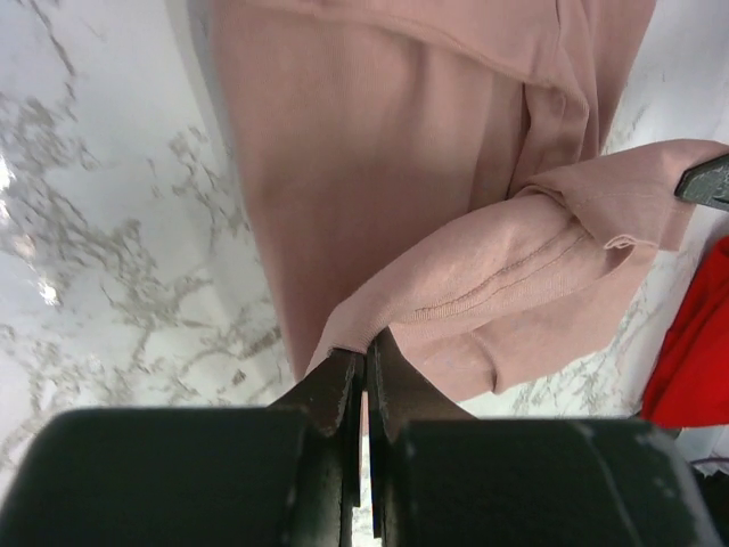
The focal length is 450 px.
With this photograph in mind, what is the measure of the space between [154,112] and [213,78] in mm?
22

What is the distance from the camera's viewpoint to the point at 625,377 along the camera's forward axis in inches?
17.24

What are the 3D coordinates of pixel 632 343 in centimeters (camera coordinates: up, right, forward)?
(-6.3, 24.2, 40.9)

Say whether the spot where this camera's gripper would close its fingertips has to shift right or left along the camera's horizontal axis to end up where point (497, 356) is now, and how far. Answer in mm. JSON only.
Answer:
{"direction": "right", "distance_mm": 62}

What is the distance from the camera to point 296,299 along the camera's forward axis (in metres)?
0.19

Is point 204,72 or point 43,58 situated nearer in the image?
point 43,58

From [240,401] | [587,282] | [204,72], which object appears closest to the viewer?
[204,72]

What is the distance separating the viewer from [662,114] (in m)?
0.28

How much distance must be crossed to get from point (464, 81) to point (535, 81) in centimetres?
3.5

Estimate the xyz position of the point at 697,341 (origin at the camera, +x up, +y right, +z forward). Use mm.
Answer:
(-62, 306, 414)

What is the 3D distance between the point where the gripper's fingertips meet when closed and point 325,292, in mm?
45

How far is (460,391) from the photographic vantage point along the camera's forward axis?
22.5 cm

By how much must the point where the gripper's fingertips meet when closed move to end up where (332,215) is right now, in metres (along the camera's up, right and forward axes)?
(0.042, -0.014, 0.030)

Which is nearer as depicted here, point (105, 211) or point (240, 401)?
point (105, 211)

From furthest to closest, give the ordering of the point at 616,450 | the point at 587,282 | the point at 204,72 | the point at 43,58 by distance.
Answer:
1. the point at 587,282
2. the point at 204,72
3. the point at 43,58
4. the point at 616,450

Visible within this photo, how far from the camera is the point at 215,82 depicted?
146mm

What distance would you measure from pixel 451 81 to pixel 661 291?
32.6cm

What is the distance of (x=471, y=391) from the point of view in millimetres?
228

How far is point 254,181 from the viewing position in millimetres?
162

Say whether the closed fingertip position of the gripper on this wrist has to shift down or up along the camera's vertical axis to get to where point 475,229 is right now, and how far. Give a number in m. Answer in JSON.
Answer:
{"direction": "up", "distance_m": 0.034}

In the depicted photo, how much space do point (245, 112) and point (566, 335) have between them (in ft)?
0.60

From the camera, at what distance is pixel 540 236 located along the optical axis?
0.17 metres

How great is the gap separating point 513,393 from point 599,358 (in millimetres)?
107

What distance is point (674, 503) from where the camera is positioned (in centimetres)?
3.0

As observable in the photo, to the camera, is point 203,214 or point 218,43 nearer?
point 218,43

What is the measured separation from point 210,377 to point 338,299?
6.6cm

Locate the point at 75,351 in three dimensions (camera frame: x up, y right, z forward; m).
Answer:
(-0.028, -0.107, 0.160)
